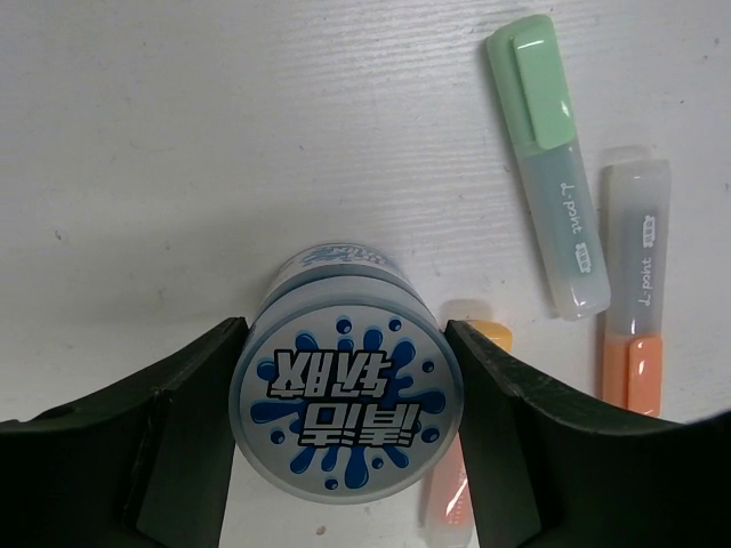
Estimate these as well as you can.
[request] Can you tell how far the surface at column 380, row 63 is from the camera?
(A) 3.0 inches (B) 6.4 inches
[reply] B
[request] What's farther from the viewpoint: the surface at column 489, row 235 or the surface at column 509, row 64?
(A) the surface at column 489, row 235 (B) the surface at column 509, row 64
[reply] A
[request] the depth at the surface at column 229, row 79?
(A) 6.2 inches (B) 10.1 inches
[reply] A
